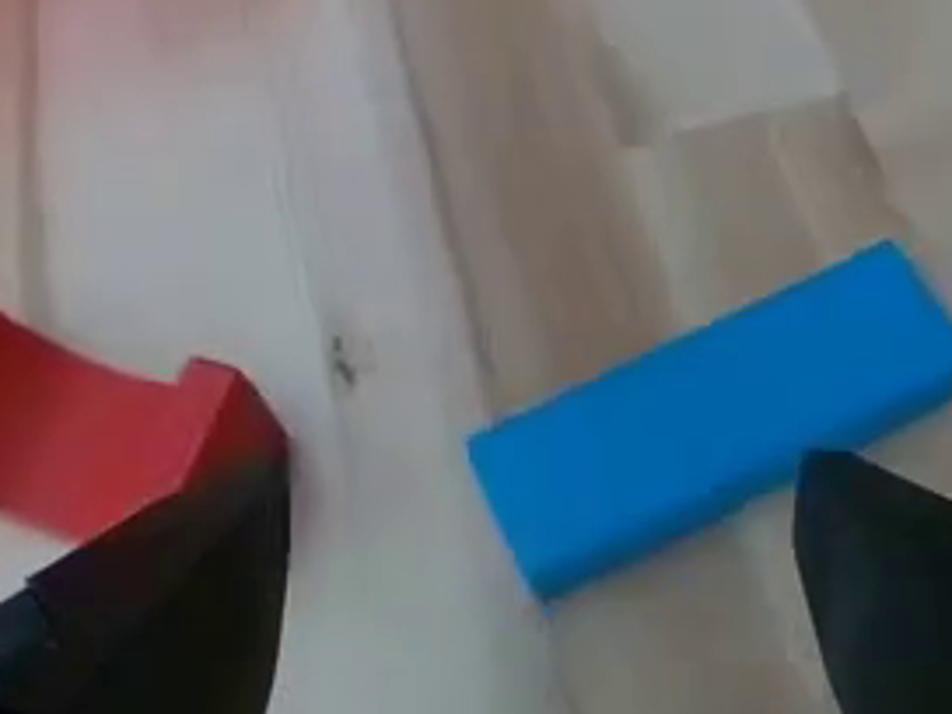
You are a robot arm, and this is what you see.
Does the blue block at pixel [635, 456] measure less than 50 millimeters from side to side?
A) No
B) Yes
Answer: B
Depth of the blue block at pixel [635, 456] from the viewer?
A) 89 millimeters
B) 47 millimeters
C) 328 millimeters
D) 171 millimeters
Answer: D
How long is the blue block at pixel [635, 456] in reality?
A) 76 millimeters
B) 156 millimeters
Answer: A
